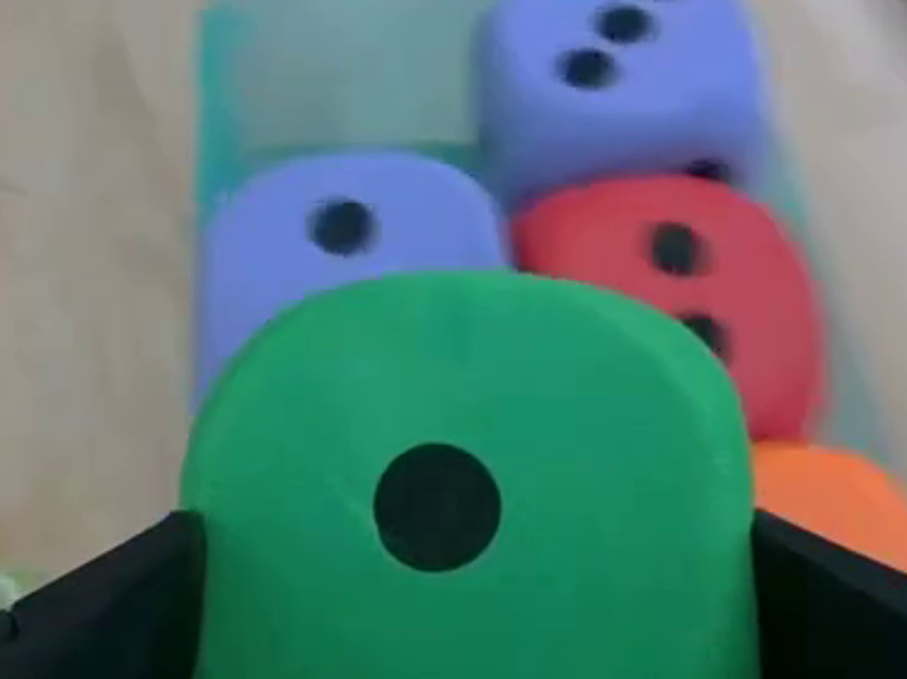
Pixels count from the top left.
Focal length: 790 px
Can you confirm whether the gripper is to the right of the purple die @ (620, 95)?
No
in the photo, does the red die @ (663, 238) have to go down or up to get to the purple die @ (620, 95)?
Up
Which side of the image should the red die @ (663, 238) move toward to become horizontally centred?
Left
